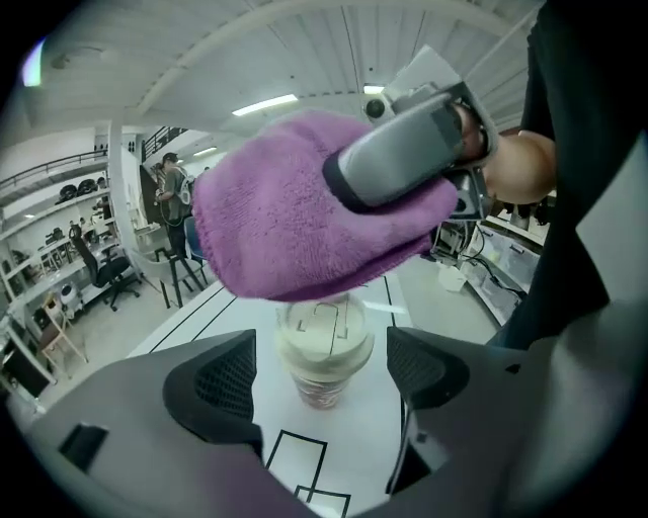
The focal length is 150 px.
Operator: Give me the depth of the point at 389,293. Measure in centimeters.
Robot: 55.5
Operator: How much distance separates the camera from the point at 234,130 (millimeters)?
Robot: 3682
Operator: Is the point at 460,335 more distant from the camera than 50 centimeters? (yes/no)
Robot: yes
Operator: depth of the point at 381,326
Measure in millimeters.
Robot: 424
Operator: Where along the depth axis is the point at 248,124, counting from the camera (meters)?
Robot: 3.628
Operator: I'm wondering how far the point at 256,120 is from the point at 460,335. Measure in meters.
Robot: 6.648
